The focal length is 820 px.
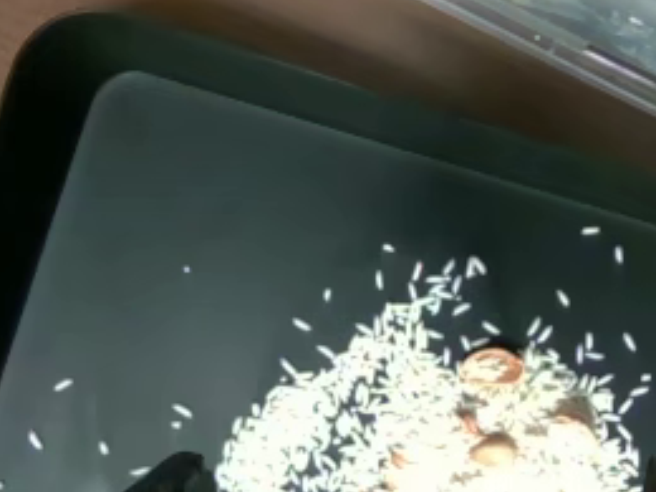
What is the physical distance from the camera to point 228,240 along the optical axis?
0.933 ft

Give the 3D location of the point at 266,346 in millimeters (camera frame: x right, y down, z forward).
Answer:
(-20, 34, 283)

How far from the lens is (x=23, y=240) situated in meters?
0.281

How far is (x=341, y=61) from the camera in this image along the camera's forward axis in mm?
286

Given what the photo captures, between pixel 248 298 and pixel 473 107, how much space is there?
102 millimetres

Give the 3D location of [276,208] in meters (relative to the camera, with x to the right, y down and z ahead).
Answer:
(-0.017, -0.013, 0.284)

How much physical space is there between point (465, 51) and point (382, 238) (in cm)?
7.2

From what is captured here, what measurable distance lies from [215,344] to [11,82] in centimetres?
10.4

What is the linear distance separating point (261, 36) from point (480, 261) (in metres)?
0.109

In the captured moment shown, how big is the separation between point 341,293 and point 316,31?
0.092 meters

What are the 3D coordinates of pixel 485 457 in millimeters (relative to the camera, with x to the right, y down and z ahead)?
(54, 71, 275)

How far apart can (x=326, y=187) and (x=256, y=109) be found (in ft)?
0.119

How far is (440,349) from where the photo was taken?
27.9cm

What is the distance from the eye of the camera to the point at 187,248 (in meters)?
0.285

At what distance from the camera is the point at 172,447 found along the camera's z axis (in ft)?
0.931

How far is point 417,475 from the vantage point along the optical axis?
277 millimetres

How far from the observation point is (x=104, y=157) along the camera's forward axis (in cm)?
28.7

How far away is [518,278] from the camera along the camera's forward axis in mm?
279
